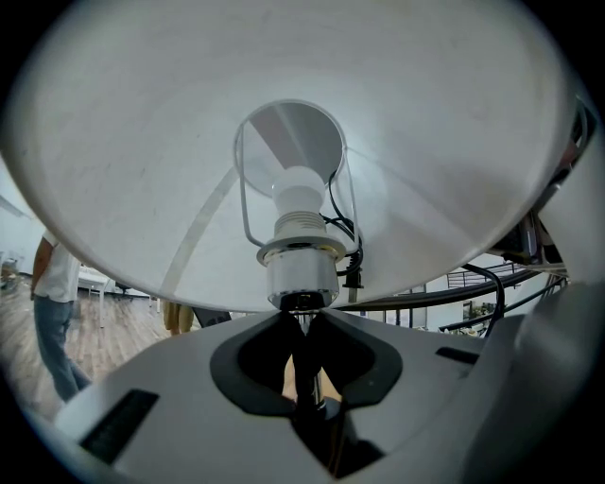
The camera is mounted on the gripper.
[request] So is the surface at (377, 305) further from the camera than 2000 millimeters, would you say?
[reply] No.
